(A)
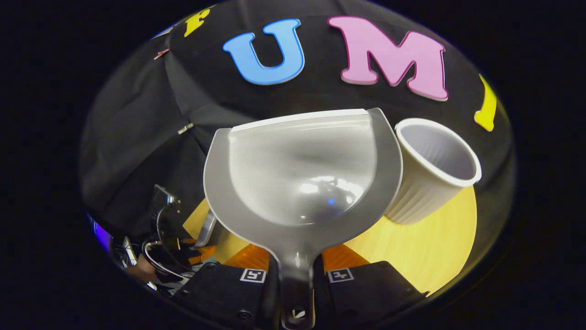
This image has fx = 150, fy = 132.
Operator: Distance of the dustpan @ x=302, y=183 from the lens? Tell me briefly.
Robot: Looks like 15.4 cm.
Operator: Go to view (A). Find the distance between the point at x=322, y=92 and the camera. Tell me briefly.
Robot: Estimated at 35.8 cm.
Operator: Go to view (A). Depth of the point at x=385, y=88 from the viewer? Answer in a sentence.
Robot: The camera is 28.7 cm from the point at x=385, y=88.
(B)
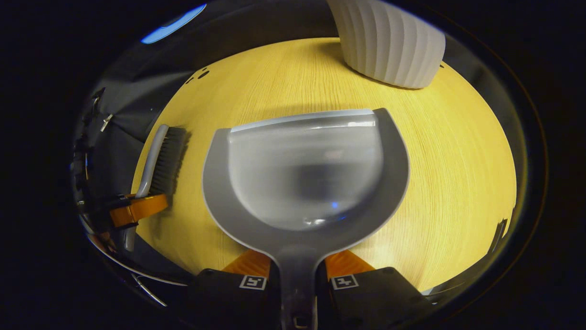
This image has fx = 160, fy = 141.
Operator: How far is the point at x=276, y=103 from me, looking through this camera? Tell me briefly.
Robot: Roughly 21.3 cm from the viewpoint.
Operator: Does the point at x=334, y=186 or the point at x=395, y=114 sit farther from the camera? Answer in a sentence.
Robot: The more distant is the point at x=395, y=114.
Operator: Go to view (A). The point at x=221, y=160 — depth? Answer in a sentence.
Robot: The depth is 15.6 cm.
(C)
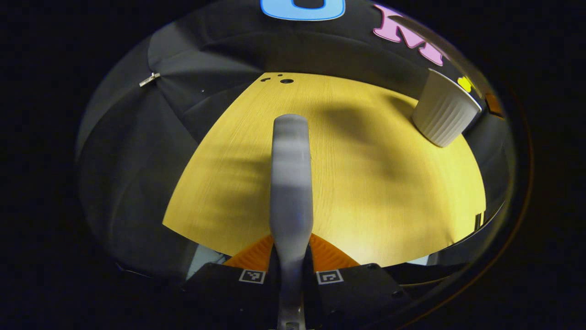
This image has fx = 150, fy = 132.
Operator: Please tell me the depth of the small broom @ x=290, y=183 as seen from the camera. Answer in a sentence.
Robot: It's about 11.1 cm away.
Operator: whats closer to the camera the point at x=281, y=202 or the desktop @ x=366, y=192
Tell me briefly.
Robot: the point at x=281, y=202
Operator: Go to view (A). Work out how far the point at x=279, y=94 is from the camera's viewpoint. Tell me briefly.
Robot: Estimated at 40.4 cm.
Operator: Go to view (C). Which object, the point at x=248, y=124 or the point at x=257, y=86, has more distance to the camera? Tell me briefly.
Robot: the point at x=257, y=86
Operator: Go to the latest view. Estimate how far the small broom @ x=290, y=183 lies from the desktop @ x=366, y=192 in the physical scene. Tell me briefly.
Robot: About 18.0 cm, straight-line.
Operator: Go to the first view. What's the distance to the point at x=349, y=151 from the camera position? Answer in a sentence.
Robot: It's about 14.7 cm away.
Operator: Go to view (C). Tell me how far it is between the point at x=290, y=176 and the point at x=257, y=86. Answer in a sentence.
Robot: That's roughly 50.0 cm.
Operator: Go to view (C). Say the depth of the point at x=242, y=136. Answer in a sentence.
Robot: The camera is 30.3 cm from the point at x=242, y=136.
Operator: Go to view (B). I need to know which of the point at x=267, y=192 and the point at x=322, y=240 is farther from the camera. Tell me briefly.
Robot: The point at x=267, y=192, I'd say.
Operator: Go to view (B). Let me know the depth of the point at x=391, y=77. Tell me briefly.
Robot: 16.2 cm or so.
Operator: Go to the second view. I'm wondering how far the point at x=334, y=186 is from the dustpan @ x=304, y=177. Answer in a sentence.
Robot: I get 3.1 cm.
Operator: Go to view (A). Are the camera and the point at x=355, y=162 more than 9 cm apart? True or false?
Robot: True
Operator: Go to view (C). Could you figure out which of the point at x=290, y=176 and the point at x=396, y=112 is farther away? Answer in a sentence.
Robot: The point at x=396, y=112 is deeper.
